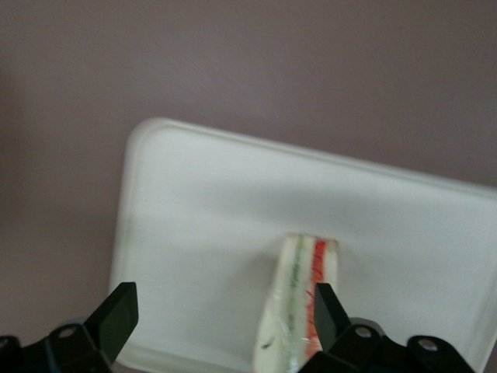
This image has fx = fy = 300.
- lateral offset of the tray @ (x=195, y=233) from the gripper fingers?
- left: 1.7in
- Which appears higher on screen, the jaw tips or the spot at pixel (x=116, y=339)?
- the jaw tips
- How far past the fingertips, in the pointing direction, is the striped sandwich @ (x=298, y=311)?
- 4.1in
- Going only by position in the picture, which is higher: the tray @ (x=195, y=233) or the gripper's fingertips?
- the tray @ (x=195, y=233)
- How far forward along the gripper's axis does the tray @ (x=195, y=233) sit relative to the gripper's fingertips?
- 5.5in
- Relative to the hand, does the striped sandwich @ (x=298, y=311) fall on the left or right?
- right
